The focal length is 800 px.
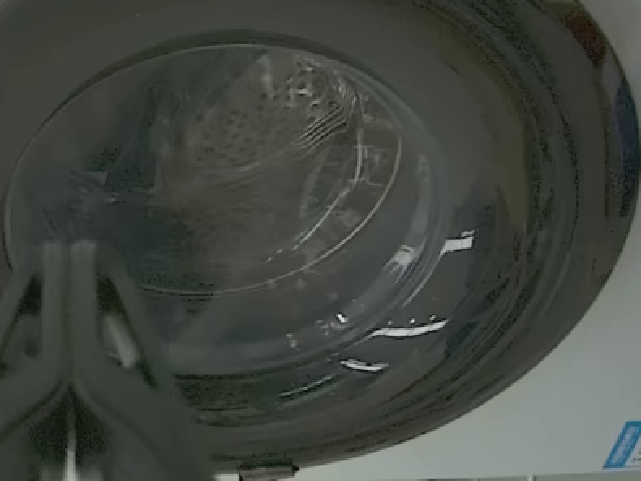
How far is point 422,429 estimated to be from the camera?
2.262 feet

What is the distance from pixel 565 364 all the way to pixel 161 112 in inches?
15.23

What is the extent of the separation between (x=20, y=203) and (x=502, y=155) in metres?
0.30

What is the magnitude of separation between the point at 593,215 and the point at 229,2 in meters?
0.27

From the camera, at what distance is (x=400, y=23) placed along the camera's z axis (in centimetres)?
46.3

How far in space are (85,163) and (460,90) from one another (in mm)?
237

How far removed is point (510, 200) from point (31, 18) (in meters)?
0.32

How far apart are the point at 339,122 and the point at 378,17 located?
0.13m

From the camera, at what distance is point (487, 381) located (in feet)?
2.17

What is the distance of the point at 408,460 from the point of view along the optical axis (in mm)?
776

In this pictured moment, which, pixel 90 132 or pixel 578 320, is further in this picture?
pixel 578 320

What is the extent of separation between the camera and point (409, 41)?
474 millimetres

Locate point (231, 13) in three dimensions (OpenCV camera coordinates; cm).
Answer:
(-4.7, -12.3, 44.1)

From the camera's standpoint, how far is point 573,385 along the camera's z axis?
738 mm

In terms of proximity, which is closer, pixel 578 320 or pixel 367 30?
pixel 367 30

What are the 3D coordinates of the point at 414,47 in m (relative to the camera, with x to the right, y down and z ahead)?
(0.049, -0.106, 0.478)

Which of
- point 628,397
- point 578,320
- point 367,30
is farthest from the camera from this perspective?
point 628,397

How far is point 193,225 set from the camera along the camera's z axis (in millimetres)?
610

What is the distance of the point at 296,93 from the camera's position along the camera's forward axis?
555 millimetres

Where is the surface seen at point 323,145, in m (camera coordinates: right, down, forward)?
(0.000, -0.067, 0.592)

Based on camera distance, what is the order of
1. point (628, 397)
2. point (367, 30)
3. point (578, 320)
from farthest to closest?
point (628, 397) > point (578, 320) > point (367, 30)

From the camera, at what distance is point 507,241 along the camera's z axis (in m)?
0.58

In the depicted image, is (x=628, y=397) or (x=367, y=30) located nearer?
(x=367, y=30)
